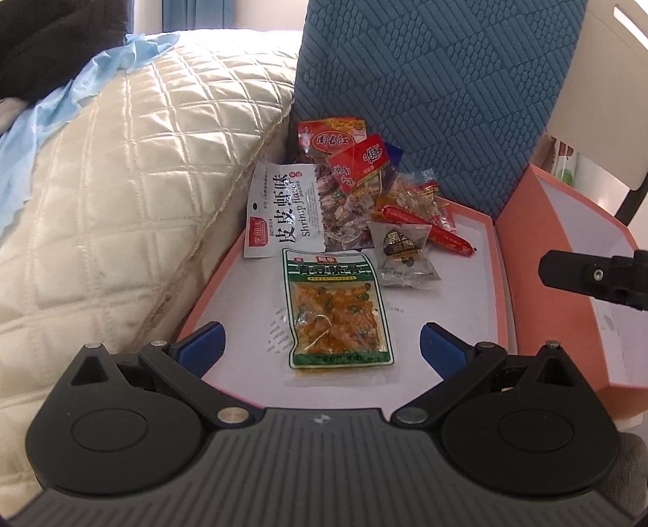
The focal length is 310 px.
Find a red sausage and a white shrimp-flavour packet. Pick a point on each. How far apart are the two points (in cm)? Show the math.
Red sausage: pixel (449, 239), depth ~ 38.2 cm
White shrimp-flavour packet: pixel (284, 215), depth ~ 36.2 cm
Gap in the image plane ~ 21.3 cm
Depth gap = 38.2 - 36.2 = 2.0 cm
Total distance = sqrt(gap in the image plane**2 + depth gap**2) = sqrt(21.3**2 + 2.0**2) = 21.4 cm
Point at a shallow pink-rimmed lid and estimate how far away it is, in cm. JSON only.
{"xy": [498, 283], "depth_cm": 35.2}
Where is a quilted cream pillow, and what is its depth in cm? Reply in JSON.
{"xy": [121, 202], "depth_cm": 19.4}
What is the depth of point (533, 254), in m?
0.322
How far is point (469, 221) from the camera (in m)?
0.431
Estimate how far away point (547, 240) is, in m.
0.301
